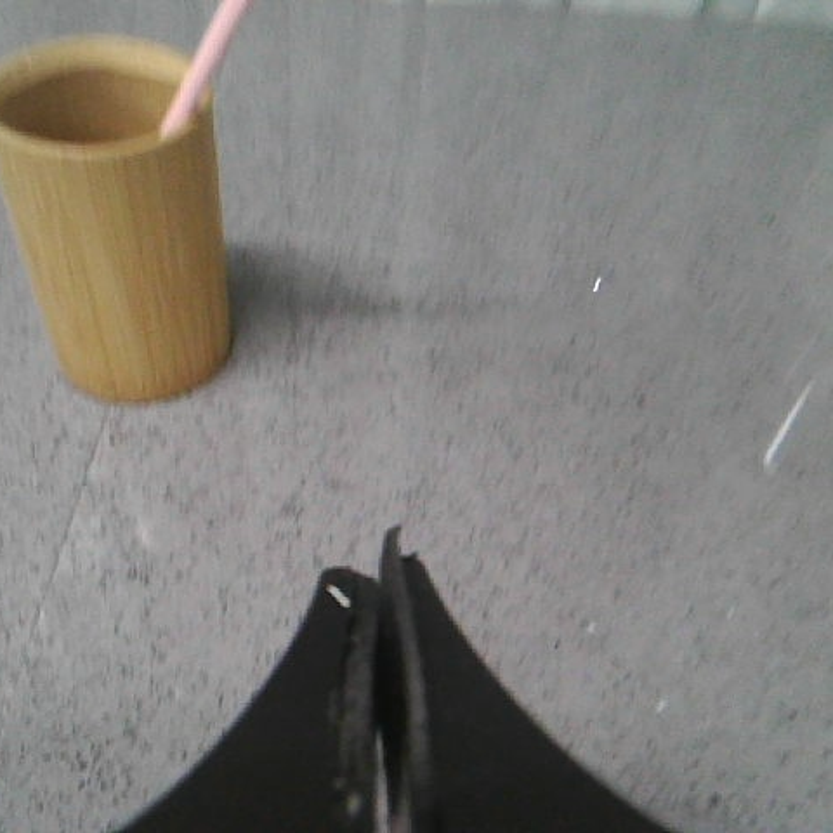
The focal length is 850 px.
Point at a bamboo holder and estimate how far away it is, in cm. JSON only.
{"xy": [115, 209], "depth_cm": 29.6}
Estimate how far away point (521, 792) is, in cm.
6.5
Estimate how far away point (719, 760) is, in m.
0.28
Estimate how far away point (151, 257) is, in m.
0.32
